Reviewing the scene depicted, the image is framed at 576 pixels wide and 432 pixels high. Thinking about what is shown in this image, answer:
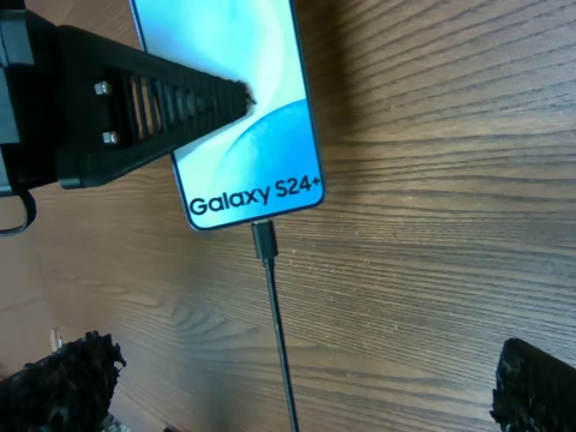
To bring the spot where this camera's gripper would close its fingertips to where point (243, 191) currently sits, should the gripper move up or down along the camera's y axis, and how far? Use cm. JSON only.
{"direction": "up", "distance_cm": 4.7}

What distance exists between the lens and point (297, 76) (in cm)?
19.3

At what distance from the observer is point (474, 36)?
191 millimetres

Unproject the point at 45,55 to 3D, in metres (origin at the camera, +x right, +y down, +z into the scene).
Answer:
(-0.094, -0.062, 0.155)

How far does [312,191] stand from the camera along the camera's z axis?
0.204 meters

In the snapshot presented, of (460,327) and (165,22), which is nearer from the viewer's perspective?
(165,22)

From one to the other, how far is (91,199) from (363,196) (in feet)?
1.464

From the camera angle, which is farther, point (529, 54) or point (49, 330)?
point (49, 330)

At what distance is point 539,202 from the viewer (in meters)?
0.188

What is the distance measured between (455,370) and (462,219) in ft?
0.326

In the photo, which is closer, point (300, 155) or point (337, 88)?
point (300, 155)

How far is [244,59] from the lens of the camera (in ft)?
0.623

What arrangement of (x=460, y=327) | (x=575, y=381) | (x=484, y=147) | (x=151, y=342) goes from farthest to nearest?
(x=151, y=342) → (x=460, y=327) → (x=484, y=147) → (x=575, y=381)

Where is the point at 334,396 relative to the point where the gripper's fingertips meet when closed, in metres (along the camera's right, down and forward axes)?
(0.033, 0.115, 0.225)

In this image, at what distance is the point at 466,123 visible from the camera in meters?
0.204

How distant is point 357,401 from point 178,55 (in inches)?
10.74

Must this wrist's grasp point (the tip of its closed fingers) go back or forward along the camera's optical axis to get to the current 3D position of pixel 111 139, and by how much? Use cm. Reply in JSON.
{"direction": "forward", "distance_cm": 7.9}

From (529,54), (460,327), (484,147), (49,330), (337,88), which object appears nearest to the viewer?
(529,54)

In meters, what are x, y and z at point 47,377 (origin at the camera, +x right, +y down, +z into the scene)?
(-0.044, 0.029, 0.073)

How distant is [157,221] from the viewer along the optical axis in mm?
450

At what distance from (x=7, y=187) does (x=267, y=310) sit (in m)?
0.239

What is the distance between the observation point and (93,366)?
0.287ft

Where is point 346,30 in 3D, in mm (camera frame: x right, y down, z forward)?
(37, -115, 239)

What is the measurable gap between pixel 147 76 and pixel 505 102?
0.172 meters

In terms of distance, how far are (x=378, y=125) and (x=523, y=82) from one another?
82 mm

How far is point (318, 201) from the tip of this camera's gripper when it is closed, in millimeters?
119

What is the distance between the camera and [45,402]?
0.238 ft
